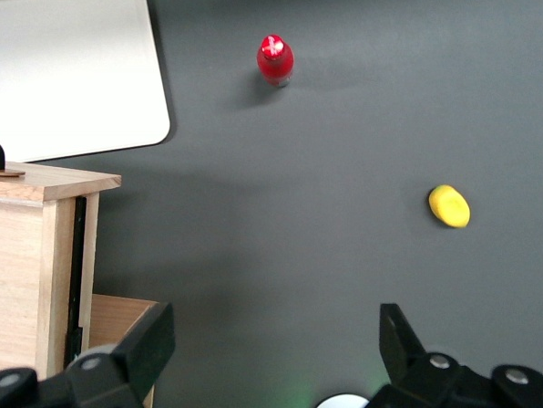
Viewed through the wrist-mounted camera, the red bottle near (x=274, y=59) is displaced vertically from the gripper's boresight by 18 centimeters up.
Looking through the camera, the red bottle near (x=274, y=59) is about 44 centimeters away.
